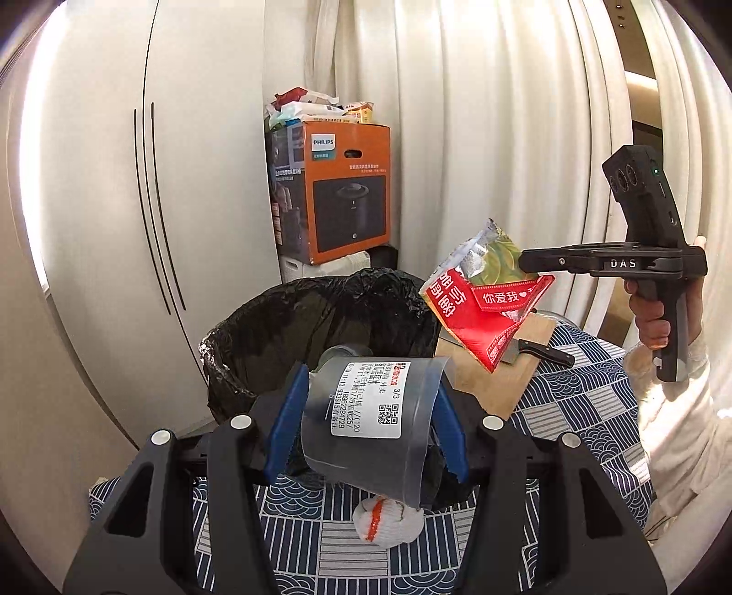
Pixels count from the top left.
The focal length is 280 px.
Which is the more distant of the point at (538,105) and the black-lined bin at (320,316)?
Between the black-lined bin at (320,316) and the point at (538,105), the one that lies farther from the camera is the point at (538,105).

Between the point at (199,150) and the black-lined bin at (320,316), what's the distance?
The vector from the point at (199,150) to the black-lined bin at (320,316) has a length of 85.6 cm.

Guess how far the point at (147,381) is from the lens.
From where the picture was taken, the point at (147,381) is about 87.3 cm away.

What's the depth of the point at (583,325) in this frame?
The camera is separated from the point at (583,325) by 76.6 cm.

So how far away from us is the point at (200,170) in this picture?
Along the camera's viewing axis, the point at (200,170) is 81.9 cm out.

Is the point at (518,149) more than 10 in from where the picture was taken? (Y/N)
Y.

